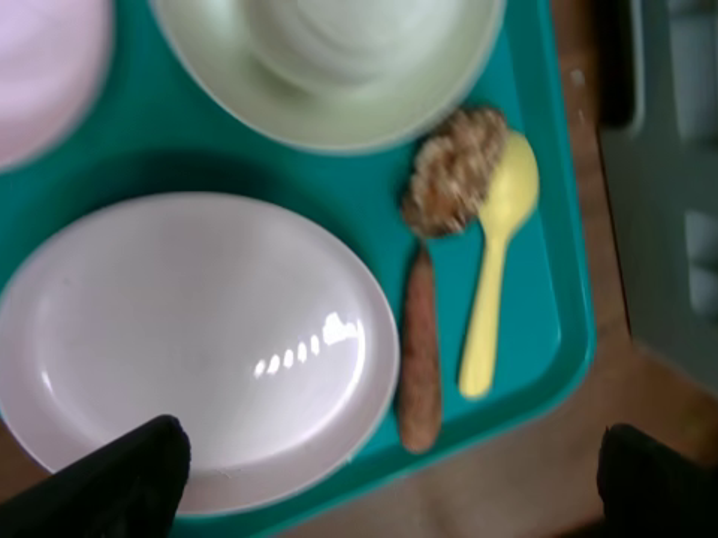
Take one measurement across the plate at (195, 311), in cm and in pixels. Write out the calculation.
Actual size ≈ 18.5 cm
Edges: (6, 288), (387, 409)
Size in pixels = √((387 − 6)² + (409 − 288)²) = 400 px
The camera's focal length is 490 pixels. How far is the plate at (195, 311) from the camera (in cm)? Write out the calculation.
Distance from the camera = focal length × actual size / size in pixels = 490 × 18.5 / 400 = 22.7 cm
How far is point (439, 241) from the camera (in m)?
0.260
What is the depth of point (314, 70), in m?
0.133
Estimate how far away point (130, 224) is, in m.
0.203
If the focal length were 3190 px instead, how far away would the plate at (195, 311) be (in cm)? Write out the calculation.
Distance from the camera = focal length × actual size / size in pixels = 3190 × 18.5 / 400 = 147.5 cm
